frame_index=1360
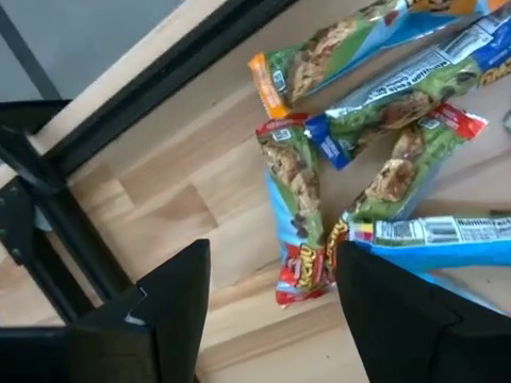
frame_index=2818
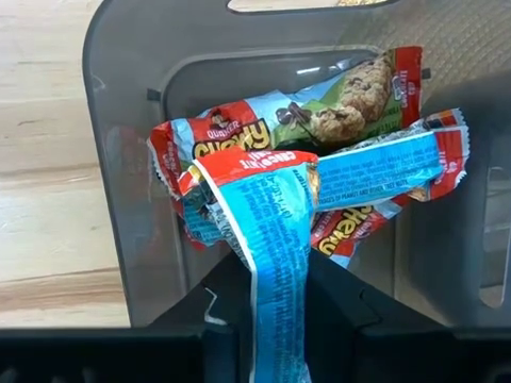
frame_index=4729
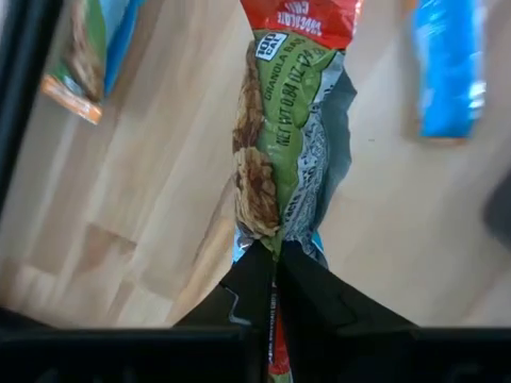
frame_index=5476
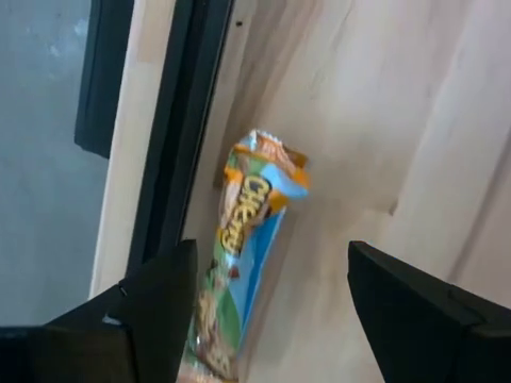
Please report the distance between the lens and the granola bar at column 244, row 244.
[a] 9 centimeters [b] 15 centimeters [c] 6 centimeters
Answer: [b]
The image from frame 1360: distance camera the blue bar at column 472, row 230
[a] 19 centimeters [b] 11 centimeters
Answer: [a]
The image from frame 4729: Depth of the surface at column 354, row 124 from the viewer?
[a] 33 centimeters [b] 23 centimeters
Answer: [b]
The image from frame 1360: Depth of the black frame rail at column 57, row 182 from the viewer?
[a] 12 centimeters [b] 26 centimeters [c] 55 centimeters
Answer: [b]
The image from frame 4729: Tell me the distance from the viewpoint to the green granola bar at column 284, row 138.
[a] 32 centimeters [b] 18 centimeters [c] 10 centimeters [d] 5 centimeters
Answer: [c]
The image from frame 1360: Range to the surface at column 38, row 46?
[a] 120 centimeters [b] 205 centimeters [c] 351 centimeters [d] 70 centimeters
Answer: [a]
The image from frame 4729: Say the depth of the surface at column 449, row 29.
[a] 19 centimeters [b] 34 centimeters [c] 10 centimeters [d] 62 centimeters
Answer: [a]
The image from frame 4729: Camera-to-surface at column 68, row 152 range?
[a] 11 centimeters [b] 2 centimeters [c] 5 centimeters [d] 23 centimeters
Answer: [d]
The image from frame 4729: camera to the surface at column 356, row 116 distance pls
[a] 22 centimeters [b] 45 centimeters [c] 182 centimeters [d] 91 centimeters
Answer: [a]
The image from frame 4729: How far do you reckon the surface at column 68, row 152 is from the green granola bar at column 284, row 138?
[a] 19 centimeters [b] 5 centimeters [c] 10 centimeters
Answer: [a]
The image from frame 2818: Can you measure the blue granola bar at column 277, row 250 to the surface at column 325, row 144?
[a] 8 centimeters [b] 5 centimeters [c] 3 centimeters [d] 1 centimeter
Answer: [a]
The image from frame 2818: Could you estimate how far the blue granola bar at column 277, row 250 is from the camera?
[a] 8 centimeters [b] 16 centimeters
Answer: [a]
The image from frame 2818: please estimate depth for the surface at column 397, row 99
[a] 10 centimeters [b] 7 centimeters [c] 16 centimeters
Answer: [c]
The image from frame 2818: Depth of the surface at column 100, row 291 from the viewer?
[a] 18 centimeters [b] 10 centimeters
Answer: [a]
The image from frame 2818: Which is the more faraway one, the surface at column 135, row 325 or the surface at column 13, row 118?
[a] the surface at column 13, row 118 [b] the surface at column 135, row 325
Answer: [b]
